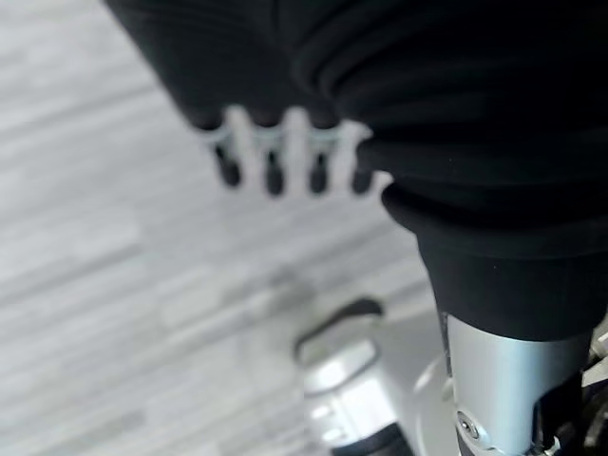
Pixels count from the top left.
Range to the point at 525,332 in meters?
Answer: 0.094m
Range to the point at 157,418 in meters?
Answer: 0.498m
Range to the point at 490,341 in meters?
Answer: 0.102m
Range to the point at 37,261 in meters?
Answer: 0.545m
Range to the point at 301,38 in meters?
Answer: 0.075m
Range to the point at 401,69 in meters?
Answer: 0.068m
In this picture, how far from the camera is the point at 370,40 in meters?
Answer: 0.068m
